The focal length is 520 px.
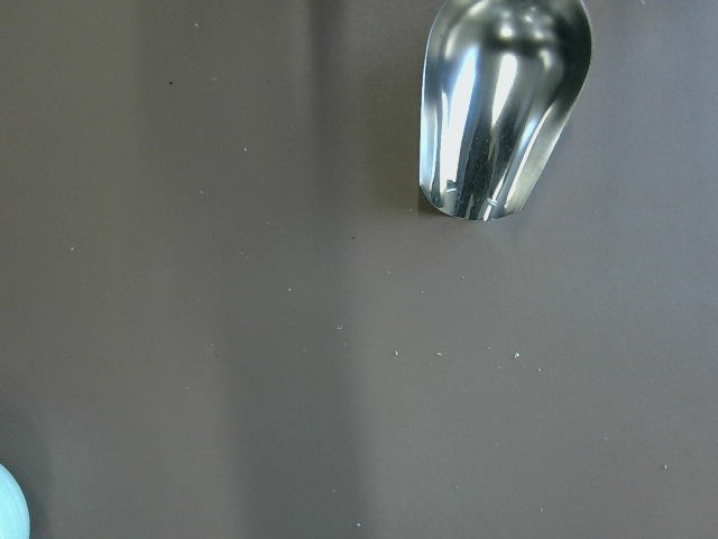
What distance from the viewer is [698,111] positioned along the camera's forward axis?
0.336 m

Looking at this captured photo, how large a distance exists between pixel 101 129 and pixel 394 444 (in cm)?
30.1

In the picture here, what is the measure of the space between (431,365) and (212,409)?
156 mm

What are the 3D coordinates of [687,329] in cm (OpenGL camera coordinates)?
(21.4, -4.0, -33.9)

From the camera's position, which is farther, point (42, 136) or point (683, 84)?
point (42, 136)

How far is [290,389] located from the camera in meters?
0.360

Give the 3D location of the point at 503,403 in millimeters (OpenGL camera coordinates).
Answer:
(96, -91, -349)

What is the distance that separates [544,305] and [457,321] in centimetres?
5.9

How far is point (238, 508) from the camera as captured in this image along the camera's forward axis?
14.35 inches

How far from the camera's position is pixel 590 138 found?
341mm

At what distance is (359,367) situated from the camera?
1.168 feet

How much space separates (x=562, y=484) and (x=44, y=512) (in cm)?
36.8

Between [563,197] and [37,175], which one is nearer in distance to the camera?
[563,197]

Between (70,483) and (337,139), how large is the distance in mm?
312

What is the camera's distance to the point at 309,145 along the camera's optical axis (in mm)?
356

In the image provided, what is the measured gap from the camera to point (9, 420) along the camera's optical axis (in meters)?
0.376

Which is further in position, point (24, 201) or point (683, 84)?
point (24, 201)

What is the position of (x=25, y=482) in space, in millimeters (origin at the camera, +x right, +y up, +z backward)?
(-244, -156, -376)

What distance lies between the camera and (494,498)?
1.152ft

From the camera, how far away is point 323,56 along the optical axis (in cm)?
35.4

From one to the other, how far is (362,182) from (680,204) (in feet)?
0.683
